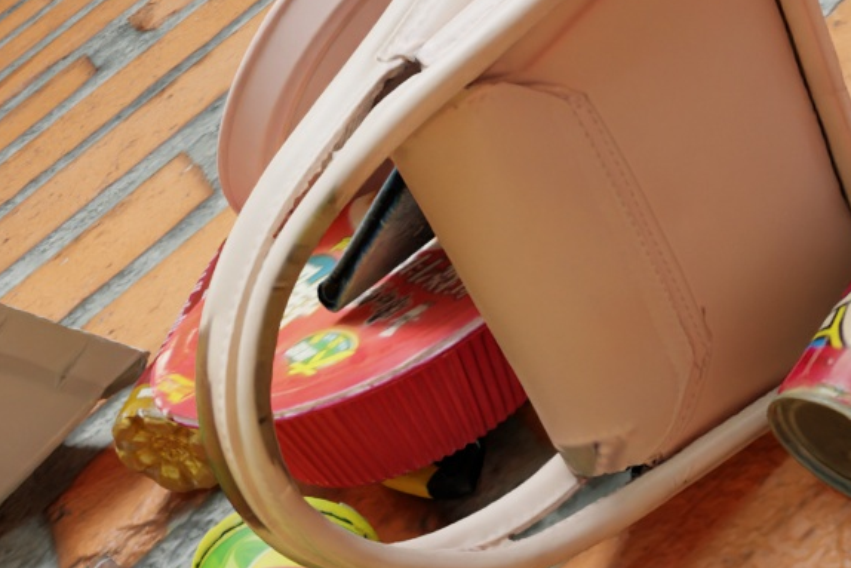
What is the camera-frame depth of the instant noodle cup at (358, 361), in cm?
57.4
